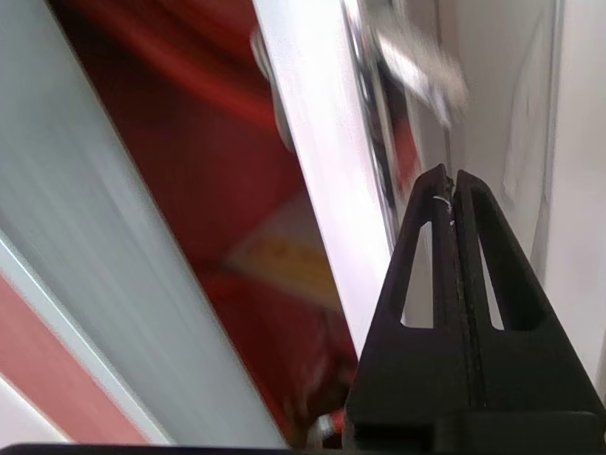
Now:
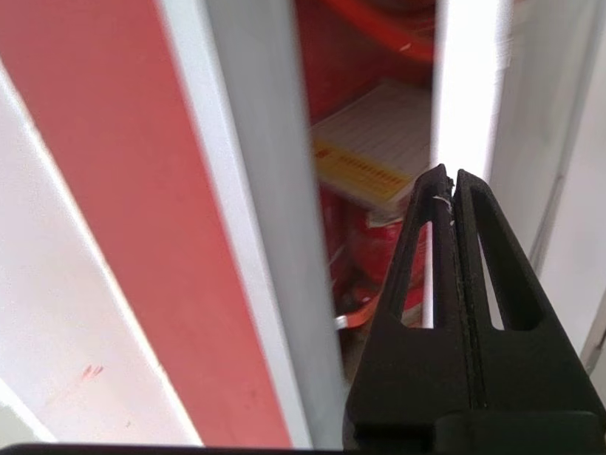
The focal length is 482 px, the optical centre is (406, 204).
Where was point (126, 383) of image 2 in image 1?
out of view
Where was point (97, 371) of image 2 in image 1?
out of view
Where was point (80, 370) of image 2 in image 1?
out of view
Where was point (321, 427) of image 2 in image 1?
out of view
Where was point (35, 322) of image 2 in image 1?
out of view
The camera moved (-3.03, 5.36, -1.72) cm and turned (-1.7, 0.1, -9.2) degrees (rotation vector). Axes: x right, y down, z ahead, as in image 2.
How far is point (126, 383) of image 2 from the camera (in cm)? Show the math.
Same point in image 1: out of view, so can't triangulate
Depth ≈ 41.5 cm
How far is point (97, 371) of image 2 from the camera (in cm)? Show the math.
Same point in image 1: out of view, so can't triangulate
Depth ≈ 39.2 cm
